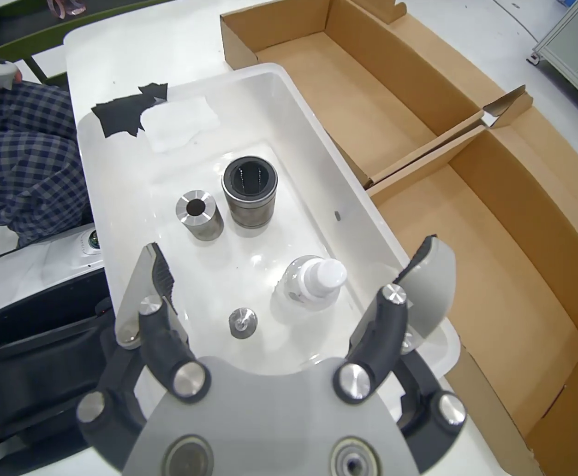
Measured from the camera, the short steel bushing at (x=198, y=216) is 204mm away.
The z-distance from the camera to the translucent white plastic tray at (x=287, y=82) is 206mm.
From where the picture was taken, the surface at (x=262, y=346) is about 226mm away.
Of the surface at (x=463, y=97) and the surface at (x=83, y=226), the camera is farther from the surface at (x=83, y=226).
